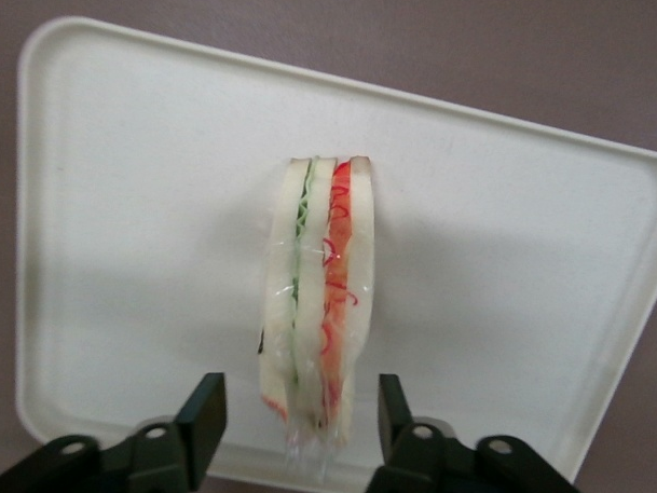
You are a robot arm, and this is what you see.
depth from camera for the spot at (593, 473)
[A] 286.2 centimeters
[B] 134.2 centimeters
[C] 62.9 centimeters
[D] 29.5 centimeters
[D]
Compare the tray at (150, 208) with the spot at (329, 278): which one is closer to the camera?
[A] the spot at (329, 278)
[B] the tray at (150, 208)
[A]
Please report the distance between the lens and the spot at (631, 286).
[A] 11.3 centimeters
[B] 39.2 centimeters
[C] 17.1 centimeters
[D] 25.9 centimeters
[D]
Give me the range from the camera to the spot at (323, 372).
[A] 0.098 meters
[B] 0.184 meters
[B]
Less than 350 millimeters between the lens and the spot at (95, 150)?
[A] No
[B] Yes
[B]
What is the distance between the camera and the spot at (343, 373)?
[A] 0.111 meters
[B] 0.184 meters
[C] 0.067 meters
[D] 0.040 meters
[B]
